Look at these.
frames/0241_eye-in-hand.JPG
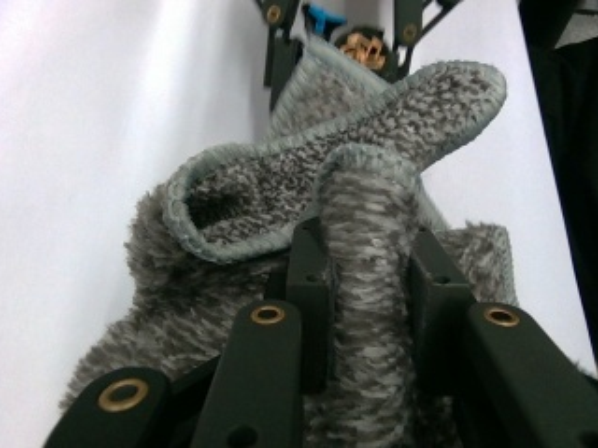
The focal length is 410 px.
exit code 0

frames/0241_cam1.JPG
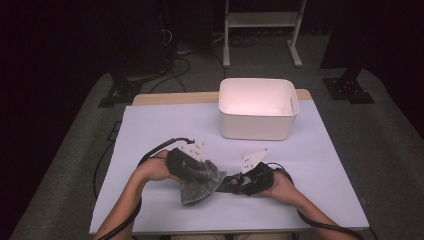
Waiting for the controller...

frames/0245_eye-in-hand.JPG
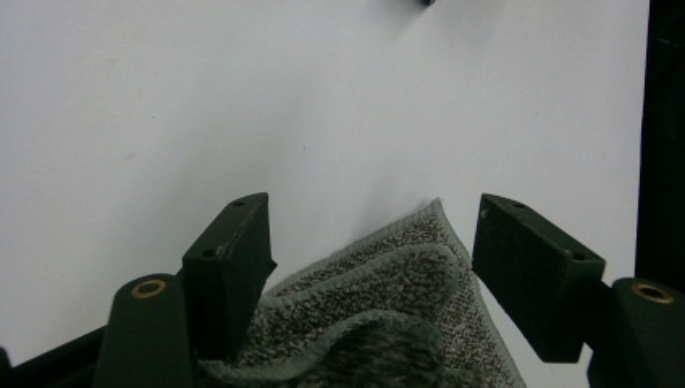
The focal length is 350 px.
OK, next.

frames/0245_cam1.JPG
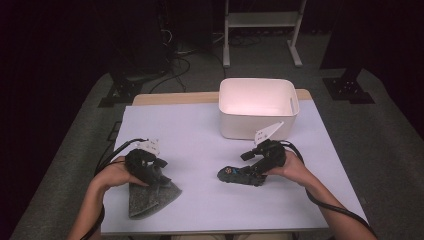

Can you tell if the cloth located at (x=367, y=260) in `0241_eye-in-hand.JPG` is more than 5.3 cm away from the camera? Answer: Yes
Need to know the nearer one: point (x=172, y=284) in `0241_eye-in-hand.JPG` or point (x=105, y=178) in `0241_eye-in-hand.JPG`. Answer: Point (x=172, y=284) in `0241_eye-in-hand.JPG`
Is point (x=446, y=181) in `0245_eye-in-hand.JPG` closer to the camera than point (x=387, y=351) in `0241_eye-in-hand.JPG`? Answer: No
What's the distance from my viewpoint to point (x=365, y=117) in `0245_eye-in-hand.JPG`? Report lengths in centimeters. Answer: 18.8 cm
